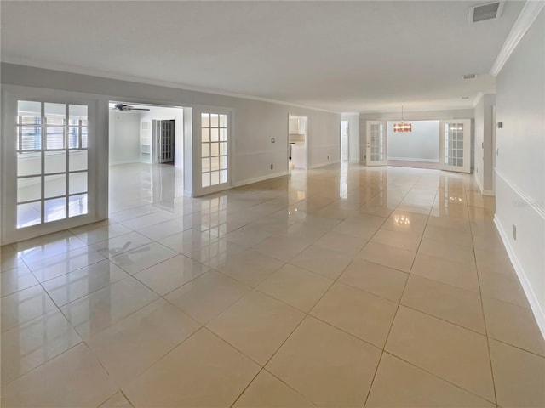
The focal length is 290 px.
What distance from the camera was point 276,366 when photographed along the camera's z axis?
5.33ft

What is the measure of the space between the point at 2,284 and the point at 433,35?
4773 mm

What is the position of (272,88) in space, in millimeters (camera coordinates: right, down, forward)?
(9, -2444, 6070)

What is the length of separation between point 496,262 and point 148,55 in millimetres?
4584

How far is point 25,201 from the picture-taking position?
3.78m

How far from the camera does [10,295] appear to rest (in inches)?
93.4

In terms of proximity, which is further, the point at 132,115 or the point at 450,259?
the point at 132,115

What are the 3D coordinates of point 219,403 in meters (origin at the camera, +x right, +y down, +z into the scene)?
(-0.26, 0.97, 1.39)

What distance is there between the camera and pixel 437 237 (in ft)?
12.0

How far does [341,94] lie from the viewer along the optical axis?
6875mm

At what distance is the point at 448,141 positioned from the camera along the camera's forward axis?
9844 millimetres

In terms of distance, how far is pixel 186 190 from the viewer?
248 inches

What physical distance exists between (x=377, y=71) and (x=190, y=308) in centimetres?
431

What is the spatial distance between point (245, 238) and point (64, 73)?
3.36 meters

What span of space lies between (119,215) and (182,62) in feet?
8.76

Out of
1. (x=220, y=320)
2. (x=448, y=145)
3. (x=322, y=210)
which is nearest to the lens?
(x=220, y=320)

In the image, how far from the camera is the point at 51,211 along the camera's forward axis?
4.05m

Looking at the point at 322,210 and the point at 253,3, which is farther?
the point at 322,210

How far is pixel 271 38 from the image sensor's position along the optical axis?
2998 millimetres

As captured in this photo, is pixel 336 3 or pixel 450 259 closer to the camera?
pixel 336 3

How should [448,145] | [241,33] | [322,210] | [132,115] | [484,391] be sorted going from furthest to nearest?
[132,115] → [448,145] → [322,210] → [241,33] → [484,391]

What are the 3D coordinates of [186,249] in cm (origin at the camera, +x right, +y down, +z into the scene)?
(-101, 53, 334)

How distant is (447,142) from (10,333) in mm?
11526
